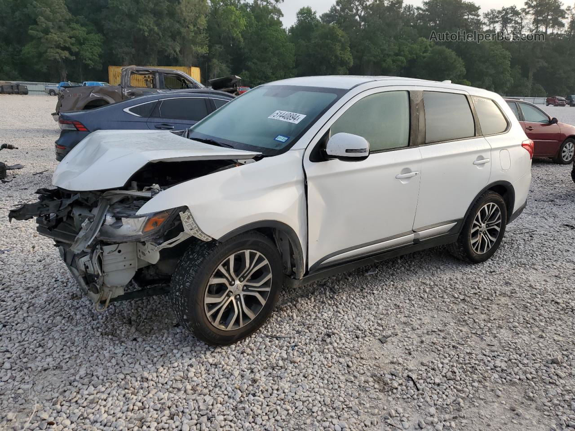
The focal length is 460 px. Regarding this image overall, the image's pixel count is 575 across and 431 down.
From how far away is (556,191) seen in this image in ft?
29.1

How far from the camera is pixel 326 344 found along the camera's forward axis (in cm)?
336

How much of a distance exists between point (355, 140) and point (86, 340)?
2400mm

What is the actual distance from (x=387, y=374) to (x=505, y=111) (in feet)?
11.2

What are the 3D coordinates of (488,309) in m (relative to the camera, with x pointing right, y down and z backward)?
(1.77, 0.82, -4.00)

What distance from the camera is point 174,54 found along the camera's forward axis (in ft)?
208

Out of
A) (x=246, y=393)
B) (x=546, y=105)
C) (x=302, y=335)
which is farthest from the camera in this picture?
(x=546, y=105)

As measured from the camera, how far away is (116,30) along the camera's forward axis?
6234 cm

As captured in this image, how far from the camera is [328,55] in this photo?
7788 centimetres

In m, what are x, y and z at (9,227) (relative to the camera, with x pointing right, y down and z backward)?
(-3.39, 0.15, -5.55)

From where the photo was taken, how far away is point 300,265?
342cm

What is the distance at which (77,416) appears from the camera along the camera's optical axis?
2.57m

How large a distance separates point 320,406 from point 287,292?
1507 mm

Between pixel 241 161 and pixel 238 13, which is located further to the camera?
pixel 238 13

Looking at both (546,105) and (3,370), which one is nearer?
(3,370)

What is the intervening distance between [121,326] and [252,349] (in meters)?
1.03

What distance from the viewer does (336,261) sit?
12.0ft

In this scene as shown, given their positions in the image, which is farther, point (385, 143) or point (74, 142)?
point (74, 142)

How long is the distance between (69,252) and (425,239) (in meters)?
3.03

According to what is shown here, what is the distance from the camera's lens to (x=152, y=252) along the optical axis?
113 inches

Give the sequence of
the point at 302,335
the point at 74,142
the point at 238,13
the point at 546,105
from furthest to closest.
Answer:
the point at 238,13 > the point at 546,105 > the point at 74,142 > the point at 302,335

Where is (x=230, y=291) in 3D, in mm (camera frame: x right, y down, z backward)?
(-390, 522, -3123)

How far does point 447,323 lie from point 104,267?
266 cm
